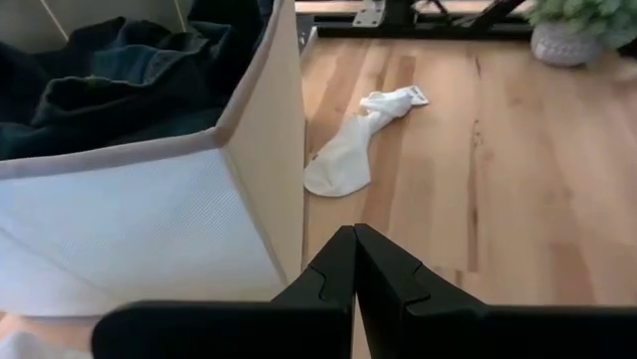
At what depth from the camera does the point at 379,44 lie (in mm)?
647

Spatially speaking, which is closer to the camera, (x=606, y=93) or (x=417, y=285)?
(x=417, y=285)

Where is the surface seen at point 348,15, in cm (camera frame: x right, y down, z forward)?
(6.5, -36.2, 71.8)

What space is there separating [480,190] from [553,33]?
1.120ft

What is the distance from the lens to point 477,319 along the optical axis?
0.116ft

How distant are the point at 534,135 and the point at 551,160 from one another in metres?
0.05

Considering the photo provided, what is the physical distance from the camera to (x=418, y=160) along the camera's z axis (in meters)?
0.42

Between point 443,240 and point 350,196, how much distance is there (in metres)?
0.11

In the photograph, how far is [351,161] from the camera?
1.391 feet

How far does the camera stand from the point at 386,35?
0.66 meters

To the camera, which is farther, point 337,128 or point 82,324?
point 337,128

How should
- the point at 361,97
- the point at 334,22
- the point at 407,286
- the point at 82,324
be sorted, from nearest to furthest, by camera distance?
the point at 407,286 < the point at 82,324 < the point at 361,97 < the point at 334,22

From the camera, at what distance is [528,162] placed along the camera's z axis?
40.1 cm

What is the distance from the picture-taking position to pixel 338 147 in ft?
1.46

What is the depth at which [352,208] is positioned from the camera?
14.79 inches

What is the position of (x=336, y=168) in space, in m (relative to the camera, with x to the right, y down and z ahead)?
(0.023, -0.014, 0.418)

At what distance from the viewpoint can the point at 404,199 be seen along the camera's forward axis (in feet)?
1.24

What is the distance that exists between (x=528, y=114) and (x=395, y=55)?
0.848 feet

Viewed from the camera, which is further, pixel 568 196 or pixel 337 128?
pixel 337 128

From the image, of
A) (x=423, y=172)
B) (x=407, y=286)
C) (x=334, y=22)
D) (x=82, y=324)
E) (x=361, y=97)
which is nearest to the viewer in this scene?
(x=407, y=286)

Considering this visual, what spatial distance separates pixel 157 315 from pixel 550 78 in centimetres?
65.4

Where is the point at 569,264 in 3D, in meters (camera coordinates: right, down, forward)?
(0.240, 0.082, 0.306)

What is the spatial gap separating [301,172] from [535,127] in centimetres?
33.3
